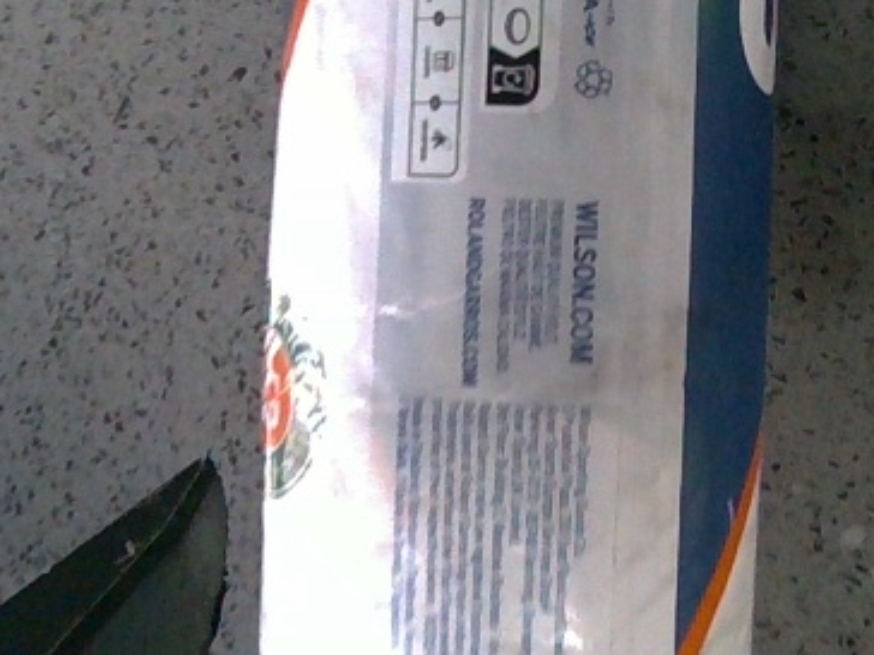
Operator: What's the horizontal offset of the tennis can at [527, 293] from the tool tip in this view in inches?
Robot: left by 0.3 inches
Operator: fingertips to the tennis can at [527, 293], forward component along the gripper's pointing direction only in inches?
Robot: about 0.5 inches
